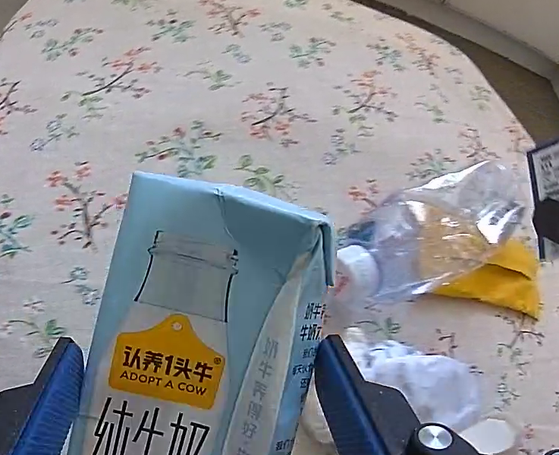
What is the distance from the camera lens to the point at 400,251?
0.912 ft

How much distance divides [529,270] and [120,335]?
331 millimetres

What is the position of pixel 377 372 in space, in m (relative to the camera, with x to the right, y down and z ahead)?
(0.047, 0.067, 0.209)

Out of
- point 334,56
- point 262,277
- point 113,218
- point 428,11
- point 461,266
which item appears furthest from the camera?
point 428,11

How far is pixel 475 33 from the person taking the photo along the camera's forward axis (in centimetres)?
104.1

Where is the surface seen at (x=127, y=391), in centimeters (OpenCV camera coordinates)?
(-3.4, 3.8, 10.0)

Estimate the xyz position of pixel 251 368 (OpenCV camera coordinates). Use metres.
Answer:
(-0.006, 0.031, 0.100)

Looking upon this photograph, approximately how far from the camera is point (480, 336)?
0.998ft

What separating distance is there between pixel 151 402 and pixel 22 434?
3.5 centimetres

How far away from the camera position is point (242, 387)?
99 mm

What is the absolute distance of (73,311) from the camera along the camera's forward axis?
0.229 metres

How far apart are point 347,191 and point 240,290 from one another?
235 mm

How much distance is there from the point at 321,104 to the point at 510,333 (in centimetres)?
22.5

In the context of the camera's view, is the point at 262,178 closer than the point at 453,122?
Yes

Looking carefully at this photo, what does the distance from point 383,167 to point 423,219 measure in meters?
0.062

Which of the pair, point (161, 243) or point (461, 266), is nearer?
point (161, 243)

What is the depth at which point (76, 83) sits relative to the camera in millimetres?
305

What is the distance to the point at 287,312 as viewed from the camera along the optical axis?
10.1 centimetres

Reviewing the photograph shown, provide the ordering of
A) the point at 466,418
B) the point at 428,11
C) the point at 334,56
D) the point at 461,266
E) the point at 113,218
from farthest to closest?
the point at 428,11, the point at 334,56, the point at 461,266, the point at 113,218, the point at 466,418

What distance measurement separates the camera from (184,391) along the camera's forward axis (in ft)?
0.324

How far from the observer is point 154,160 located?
29.1cm

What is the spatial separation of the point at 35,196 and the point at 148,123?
0.092 meters

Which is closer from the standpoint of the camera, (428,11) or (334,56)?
(334,56)
